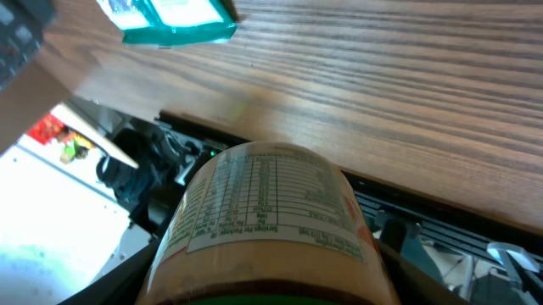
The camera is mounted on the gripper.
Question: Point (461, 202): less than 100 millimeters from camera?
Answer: no

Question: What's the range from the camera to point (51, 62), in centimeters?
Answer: 55.8 centimeters

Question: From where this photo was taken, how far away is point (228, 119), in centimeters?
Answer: 36.2 centimeters

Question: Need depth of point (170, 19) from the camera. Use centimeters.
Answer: 22.4 centimeters

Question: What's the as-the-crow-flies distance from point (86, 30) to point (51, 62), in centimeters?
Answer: 29.4 centimeters

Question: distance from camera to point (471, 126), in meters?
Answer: 0.181 meters

